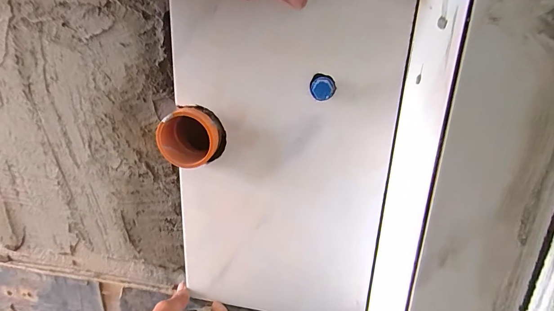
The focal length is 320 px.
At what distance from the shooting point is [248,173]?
38.3 centimetres

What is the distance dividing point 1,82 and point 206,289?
39.4 centimetres

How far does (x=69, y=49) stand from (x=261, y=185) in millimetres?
293

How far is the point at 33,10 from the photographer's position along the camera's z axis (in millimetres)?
384

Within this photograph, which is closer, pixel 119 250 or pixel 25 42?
pixel 25 42

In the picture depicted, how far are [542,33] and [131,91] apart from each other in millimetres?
397

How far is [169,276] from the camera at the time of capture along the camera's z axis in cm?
47.6

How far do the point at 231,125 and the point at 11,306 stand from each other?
20.27 inches

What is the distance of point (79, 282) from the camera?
0.484m

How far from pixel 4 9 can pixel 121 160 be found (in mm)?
229

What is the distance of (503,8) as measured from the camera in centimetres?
18.3

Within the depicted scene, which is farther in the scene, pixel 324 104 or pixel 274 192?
pixel 274 192

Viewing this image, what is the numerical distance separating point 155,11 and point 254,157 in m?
0.201

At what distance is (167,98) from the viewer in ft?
1.278

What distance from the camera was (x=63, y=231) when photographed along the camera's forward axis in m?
0.482

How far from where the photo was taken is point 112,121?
1.350 feet

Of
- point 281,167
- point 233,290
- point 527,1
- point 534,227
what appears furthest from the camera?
point 233,290

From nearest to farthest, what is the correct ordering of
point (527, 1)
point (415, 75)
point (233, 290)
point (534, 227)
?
point (527, 1) → point (534, 227) → point (415, 75) → point (233, 290)

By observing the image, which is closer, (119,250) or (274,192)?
(274,192)

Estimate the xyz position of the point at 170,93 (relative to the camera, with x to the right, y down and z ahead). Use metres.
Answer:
(-0.130, -0.076, 0.387)

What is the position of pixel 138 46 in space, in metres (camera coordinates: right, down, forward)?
(-0.164, -0.130, 0.375)

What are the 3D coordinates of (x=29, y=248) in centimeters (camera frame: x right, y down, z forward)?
(-39.9, 15.0, 50.8)

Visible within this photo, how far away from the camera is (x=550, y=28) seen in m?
0.185
